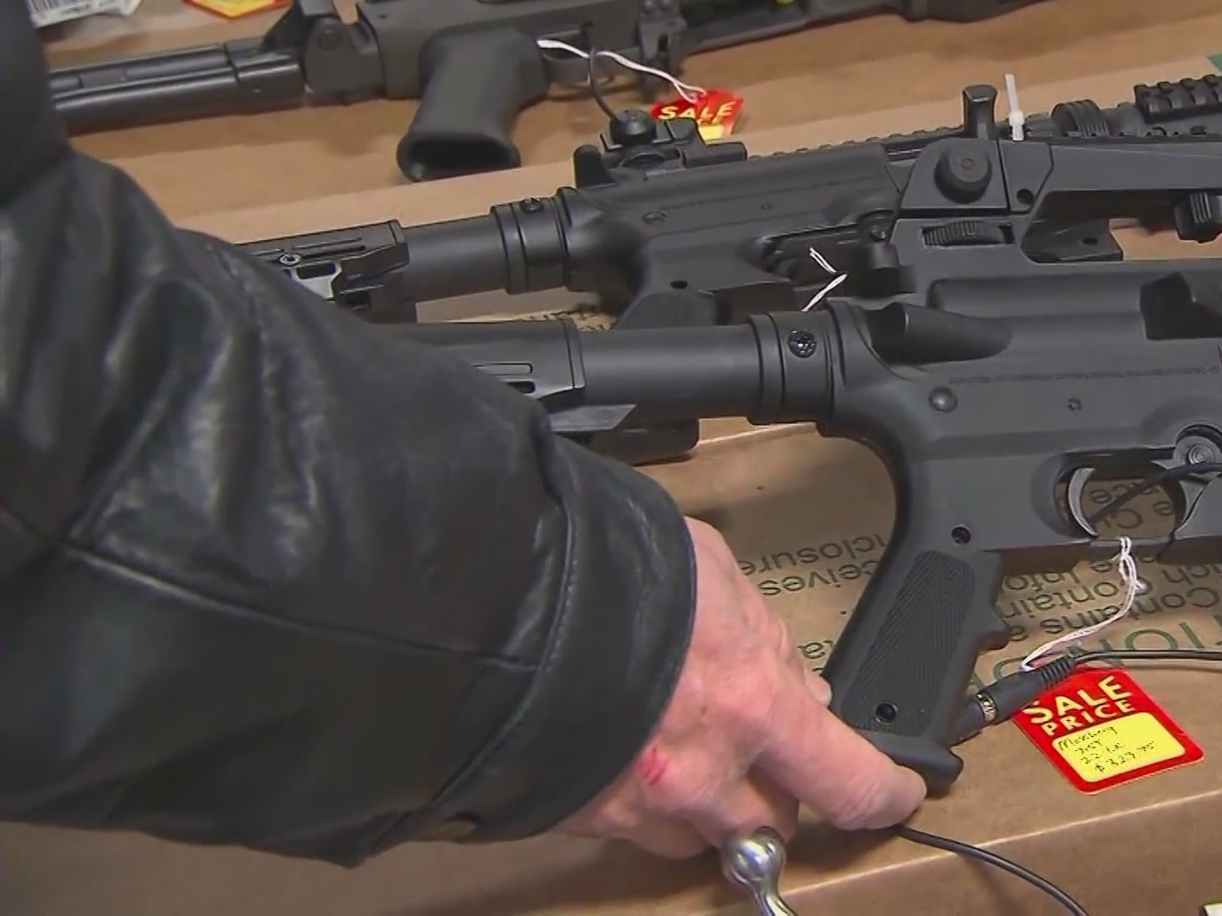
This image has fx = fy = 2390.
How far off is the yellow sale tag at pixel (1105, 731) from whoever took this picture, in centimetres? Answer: 96.0 centimetres.
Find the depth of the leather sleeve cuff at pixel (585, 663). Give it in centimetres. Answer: 78.6 centimetres.
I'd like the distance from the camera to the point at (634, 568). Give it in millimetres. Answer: 804 millimetres.
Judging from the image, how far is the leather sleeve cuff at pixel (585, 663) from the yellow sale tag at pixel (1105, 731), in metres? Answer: 0.261 metres.
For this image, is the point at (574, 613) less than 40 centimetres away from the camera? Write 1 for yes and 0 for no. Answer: 0
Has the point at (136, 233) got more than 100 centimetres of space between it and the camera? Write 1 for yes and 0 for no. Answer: 0
